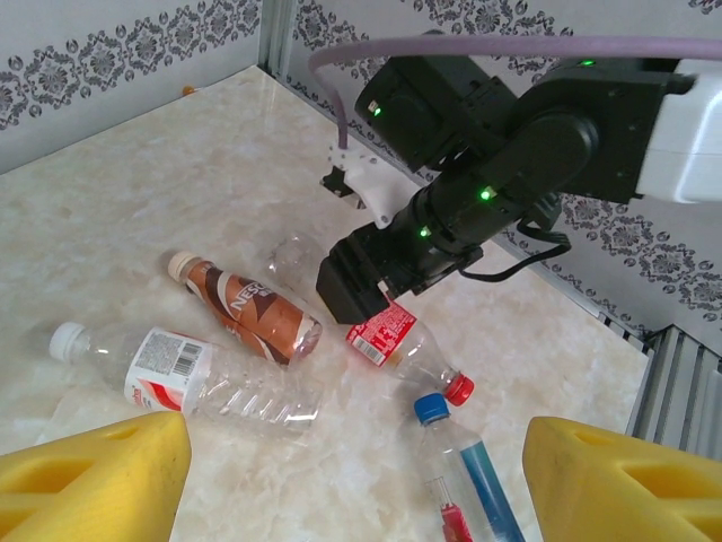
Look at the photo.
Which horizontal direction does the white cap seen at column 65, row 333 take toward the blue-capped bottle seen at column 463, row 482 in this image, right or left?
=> right
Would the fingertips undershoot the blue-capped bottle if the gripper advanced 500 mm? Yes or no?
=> No.
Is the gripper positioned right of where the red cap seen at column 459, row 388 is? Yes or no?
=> No.
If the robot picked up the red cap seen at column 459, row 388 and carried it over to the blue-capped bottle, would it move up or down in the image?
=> down
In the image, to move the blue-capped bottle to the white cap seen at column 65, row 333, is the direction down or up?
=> up
